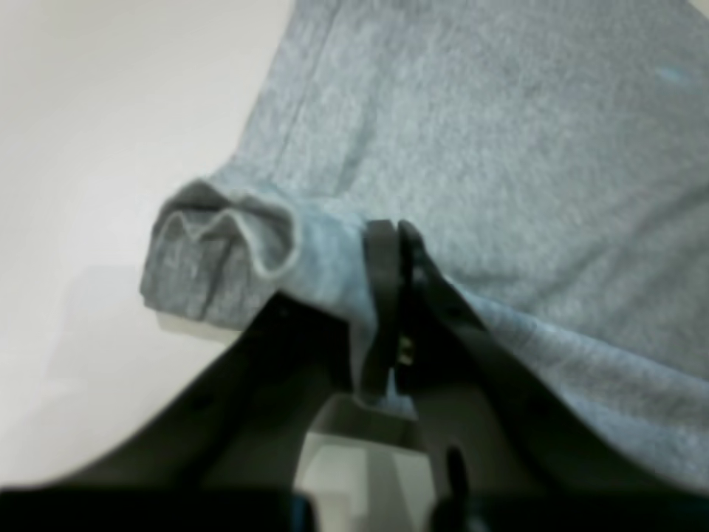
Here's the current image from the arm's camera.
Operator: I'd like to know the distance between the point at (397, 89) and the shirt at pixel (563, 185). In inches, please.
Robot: 4.7 in
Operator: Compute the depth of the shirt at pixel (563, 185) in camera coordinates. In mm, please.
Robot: The depth is 245 mm.
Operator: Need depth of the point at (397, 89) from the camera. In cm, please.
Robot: 22.2 cm or so.
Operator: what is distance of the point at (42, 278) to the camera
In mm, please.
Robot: Looks like 149 mm.
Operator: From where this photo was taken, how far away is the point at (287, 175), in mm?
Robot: Roughly 188 mm from the viewpoint.
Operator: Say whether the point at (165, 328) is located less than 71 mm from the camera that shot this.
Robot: no
